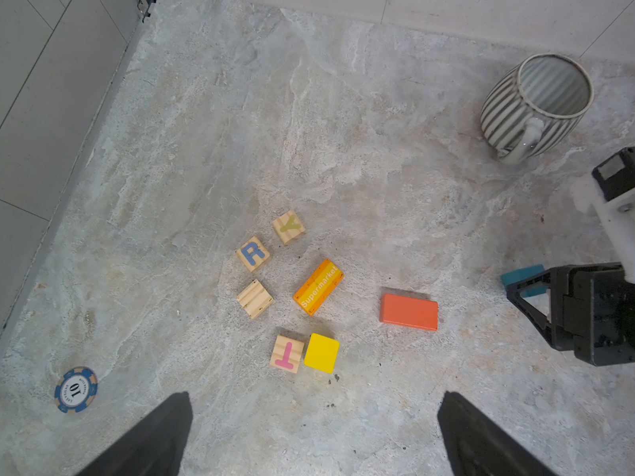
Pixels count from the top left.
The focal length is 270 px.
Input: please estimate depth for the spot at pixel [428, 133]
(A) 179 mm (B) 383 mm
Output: B
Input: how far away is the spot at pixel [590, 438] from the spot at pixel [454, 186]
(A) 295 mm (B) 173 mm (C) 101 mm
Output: A
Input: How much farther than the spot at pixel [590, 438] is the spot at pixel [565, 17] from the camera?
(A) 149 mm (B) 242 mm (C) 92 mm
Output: A
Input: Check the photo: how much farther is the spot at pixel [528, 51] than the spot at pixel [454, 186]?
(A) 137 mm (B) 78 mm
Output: B
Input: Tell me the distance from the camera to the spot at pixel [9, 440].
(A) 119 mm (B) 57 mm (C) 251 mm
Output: C
